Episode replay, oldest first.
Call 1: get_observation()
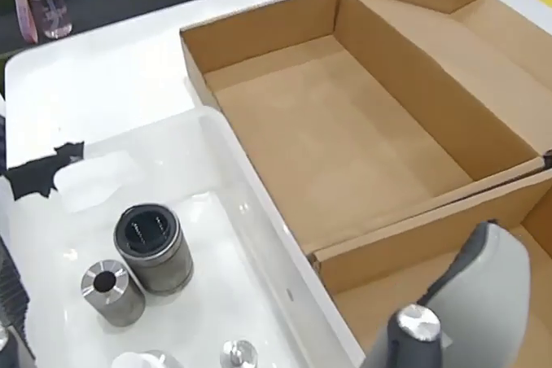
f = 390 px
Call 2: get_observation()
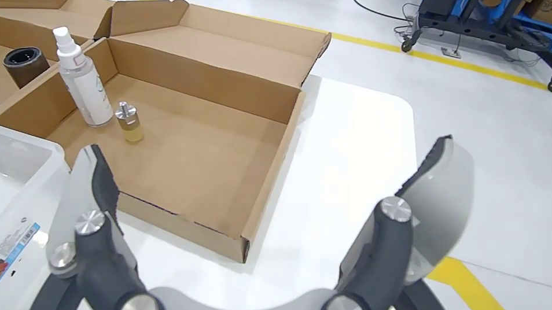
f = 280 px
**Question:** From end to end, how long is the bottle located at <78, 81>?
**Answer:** 137 mm

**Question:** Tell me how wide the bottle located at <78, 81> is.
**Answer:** 41 mm

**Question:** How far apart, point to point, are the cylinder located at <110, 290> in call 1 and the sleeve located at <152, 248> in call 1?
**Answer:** 45 mm

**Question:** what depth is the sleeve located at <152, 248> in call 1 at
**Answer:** 292 mm

